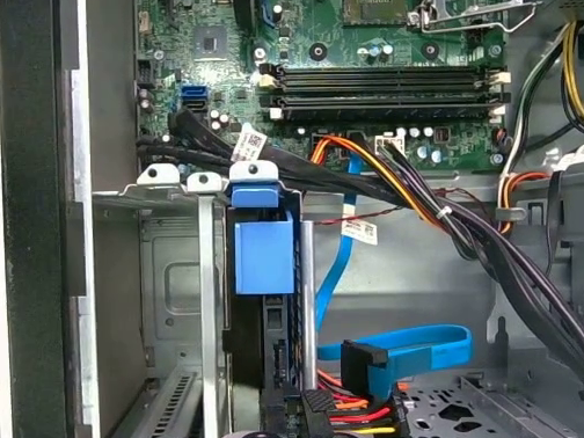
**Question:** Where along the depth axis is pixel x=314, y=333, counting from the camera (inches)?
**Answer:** 7.1in

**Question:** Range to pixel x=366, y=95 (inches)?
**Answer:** 12.1in

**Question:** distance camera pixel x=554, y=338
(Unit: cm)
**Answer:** 20.7cm

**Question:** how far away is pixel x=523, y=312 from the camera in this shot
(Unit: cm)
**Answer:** 21.4cm

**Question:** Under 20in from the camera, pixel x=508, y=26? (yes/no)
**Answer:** yes

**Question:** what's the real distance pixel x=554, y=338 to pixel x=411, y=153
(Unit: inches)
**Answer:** 5.8in

